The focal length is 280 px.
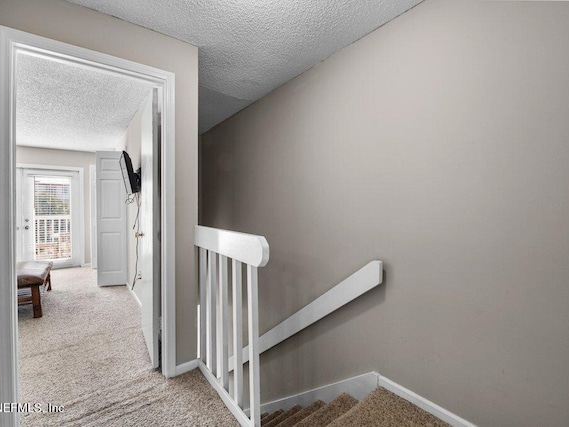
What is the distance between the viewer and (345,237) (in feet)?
6.54

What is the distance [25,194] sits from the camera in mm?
4939

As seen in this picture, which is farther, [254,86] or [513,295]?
[254,86]

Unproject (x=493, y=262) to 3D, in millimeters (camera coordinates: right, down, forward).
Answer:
(939, 221, 1326)

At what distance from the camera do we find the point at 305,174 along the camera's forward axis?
2.33 m

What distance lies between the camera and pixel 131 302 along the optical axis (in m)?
3.43

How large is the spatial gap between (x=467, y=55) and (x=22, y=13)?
2164 mm

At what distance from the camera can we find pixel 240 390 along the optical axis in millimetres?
1445

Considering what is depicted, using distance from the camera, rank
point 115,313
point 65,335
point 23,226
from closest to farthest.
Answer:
point 65,335 < point 115,313 < point 23,226

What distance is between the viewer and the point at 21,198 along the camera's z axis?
4857 mm

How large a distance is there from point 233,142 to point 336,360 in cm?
253

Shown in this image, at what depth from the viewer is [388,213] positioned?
1.74 meters

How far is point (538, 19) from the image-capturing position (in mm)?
1203

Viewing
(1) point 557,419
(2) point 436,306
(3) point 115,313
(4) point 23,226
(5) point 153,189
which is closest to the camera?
(1) point 557,419

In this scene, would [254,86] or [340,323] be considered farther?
[254,86]

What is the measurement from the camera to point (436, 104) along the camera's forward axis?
4.96 ft

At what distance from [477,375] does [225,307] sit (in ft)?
4.12

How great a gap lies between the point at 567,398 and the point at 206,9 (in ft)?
7.87

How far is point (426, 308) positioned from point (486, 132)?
91 centimetres

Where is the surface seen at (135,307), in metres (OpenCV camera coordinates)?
(-1.75, 1.10, 3.26)

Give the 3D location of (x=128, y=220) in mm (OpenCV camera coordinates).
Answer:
(-2343, 106, 4155)

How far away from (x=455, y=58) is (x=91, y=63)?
75.0 inches
